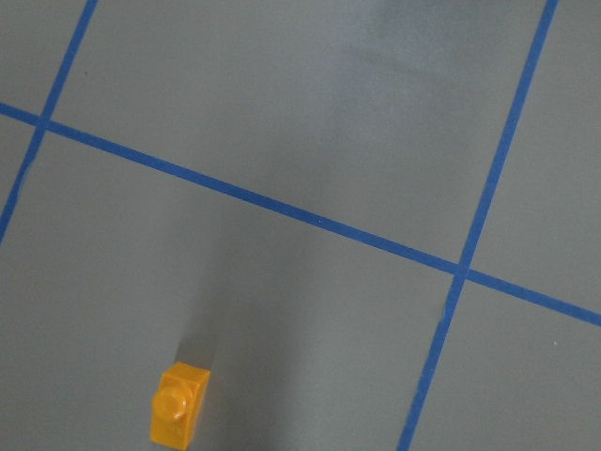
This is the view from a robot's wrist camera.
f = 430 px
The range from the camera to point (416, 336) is 37.8 cm.
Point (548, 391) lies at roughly 37.2 cm from the camera.
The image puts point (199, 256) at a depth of 38.8 cm.
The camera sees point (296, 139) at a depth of 39.2 cm.
